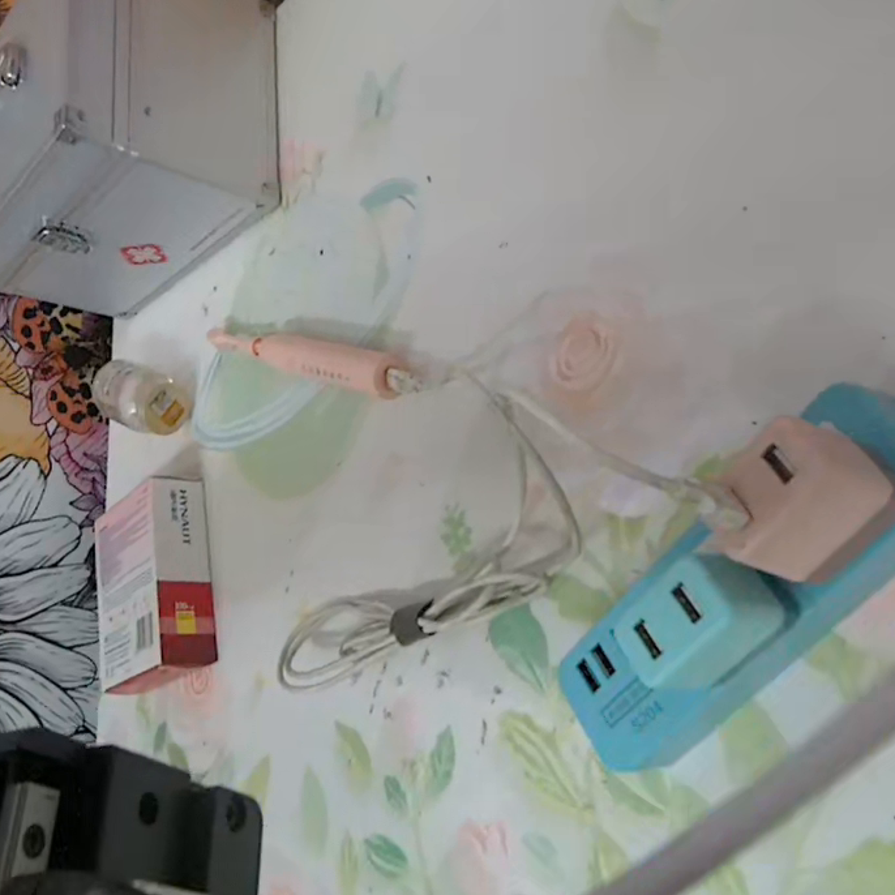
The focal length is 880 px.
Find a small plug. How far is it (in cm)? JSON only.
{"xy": [808, 483], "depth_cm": 25.4}
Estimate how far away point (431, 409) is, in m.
0.492
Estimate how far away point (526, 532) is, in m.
0.430
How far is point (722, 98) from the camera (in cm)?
37.5
